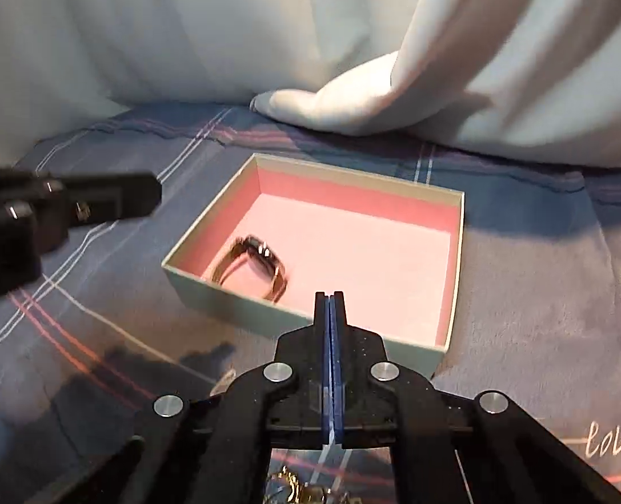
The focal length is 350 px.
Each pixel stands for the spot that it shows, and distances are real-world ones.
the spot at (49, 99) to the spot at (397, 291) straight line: 27 in
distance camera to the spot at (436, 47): 8 in
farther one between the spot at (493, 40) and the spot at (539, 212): The spot at (539, 212)
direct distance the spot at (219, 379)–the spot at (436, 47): 11 in
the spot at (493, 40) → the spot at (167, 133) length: 18 in
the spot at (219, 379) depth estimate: 9 in
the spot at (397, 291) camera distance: 11 in
